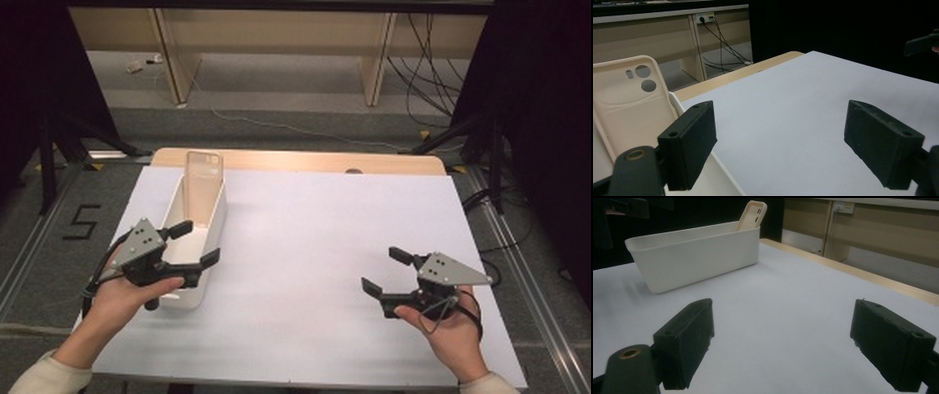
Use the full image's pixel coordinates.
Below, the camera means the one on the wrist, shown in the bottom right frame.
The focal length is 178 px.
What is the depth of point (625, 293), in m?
0.356
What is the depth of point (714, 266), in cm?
39.4
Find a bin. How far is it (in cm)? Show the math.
Location: (694, 255)
Endpoints: (638, 267), (759, 230)
Span in pixels = √((759 - 638)² + (267 - 230)²) = 127 px
True span ≈ 26.0 cm
Distance from the camera = focal length × true span / span in pixels = 178 × 26.0 / 127 = 36.4 cm
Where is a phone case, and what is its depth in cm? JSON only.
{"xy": [751, 213], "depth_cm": 46.5}
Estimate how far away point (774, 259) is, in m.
0.502
